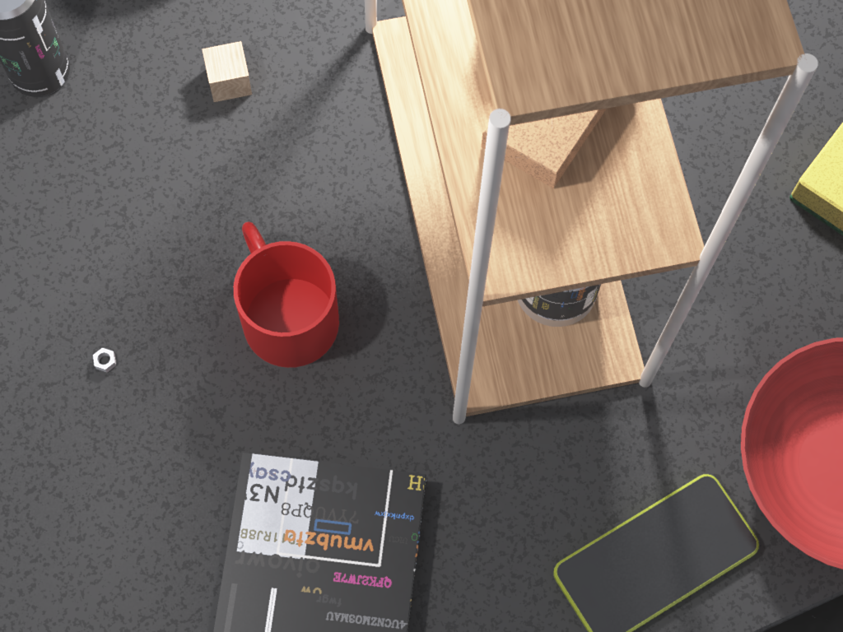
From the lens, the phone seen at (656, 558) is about 1.17 metres away.
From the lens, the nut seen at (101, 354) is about 1.22 metres away.
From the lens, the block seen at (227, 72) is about 1.28 metres away.
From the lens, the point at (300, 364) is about 1.22 metres away.
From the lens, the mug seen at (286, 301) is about 1.24 metres away.
